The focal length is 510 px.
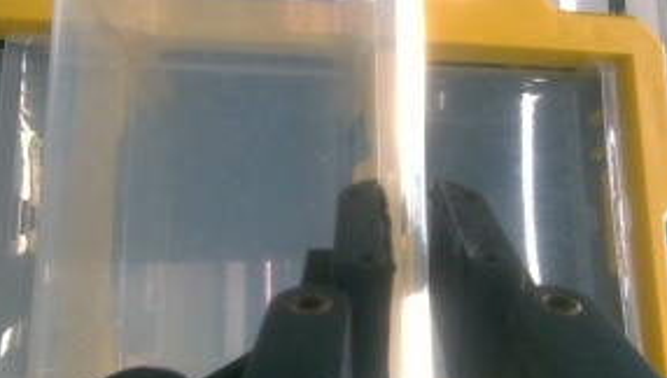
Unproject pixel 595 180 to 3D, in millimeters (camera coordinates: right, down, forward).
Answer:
(97, -3, 181)

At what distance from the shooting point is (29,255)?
15.1 cm

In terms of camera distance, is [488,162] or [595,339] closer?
[595,339]

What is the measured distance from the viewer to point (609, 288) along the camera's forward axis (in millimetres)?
175

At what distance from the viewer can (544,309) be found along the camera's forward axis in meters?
0.07

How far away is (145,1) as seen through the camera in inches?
4.35

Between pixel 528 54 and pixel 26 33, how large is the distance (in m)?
0.17

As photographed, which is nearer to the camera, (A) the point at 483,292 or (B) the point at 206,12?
(A) the point at 483,292

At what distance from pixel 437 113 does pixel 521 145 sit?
0.03 metres

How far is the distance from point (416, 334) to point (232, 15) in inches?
3.30

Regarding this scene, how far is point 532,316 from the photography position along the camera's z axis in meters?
0.07

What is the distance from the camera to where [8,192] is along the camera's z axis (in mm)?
151

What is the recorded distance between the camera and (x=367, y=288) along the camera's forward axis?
0.07 m

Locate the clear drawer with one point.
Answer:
(218, 194)

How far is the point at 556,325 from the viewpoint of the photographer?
0.06 m

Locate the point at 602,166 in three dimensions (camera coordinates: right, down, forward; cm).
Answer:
(9.9, -0.8, 18.0)

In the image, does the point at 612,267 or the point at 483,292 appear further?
the point at 612,267

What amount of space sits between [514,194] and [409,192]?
0.343ft
